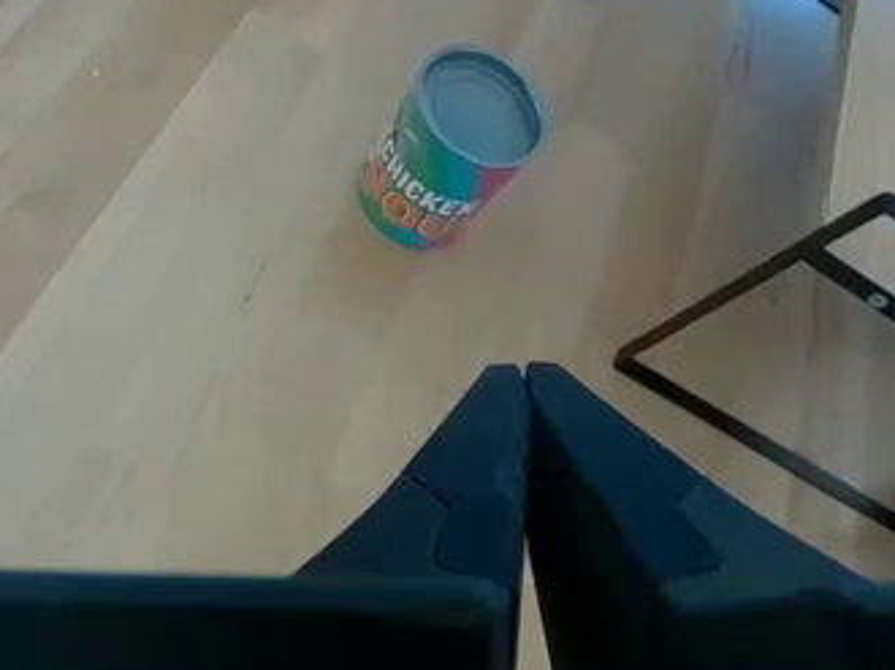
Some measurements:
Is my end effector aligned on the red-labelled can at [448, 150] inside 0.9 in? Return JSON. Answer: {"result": false}
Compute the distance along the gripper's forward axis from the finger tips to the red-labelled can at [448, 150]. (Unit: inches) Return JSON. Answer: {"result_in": 10.8}
